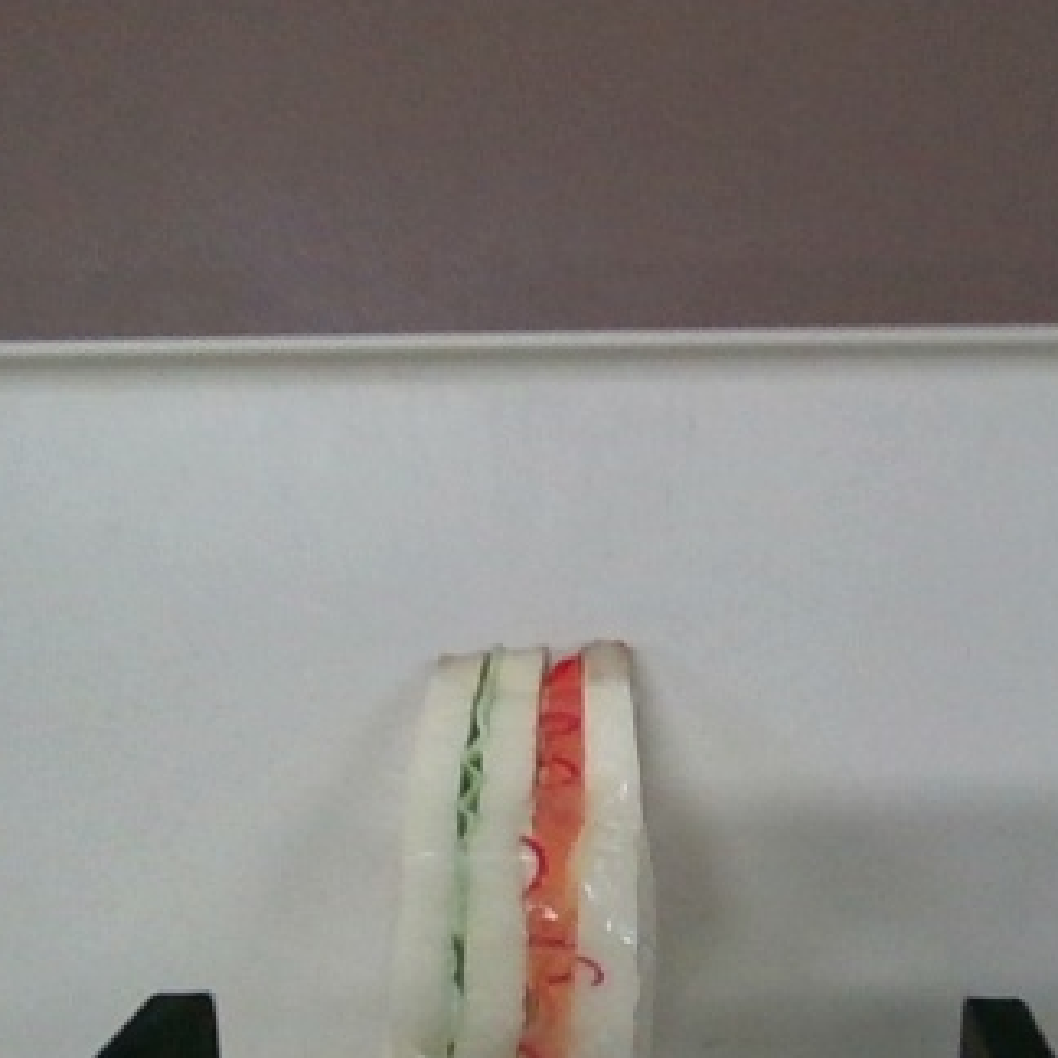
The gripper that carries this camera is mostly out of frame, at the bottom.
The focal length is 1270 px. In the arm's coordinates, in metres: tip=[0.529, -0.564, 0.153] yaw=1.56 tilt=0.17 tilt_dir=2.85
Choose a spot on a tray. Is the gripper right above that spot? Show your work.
Tray: pixel (948, 628)
Going straight down, the gripper lands at: (612, 860)
Error right in the image ≈ 0.082 m
Error up in the image ≈ 0.047 m
Image right, in the arm's axes = (cos(yaw), sin(yaw)) = (cos(1.56), sin(1.56)) = (0.011, 1.000)
Image up, in the arm's axes = (-sin(yaw), cos(yaw)) = (-1.000, 0.011)
Move = error right × image right + error up × image up = 0.082 × (0.011, 1.000) + 0.047 × (-1.000, 0.011) = (-0.046, 0.083) m
Goal = tip + move = (0.529, -0.564) + (-0.046, 0.083) = (0.483, -0.481) m
Distance to move = √((-0.046)² + 0.083²) = 0.095 m
Lined up (within 0.02 m)? 0.095 ≥ 0.02, so no
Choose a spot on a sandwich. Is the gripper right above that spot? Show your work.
Sandwich: pixel (524, 984)
Going straight down, the gripper lands at: (612, 860)
Error right in the image ≈ -0.017 m
Error up in the image ≈ -0.019 m
Image right, in the arm's axes = (cos(yaw), sin(yaw)) = (cos(1.56), sin(1.56)) = (0.011, 1.000)
Image up, in the arm's axes = (-sin(yaw), cos(yaw)) = (-1.000, 0.011)
Move = error right × image right + error up × image up = -0.017 × (0.011, 1.000) + (-0.019) × (-1.000, 0.011) = (0.019, -0.017) m
Goal = tip + move = (0.529, -0.564) + (0.019, -0.017) = (0.548, -0.581) m
Distance to move = √(0.019² + (-0.017)²) = 0.025 m
Lined up (within 0.02 m)? 0.025 ≥ 0.02, so no
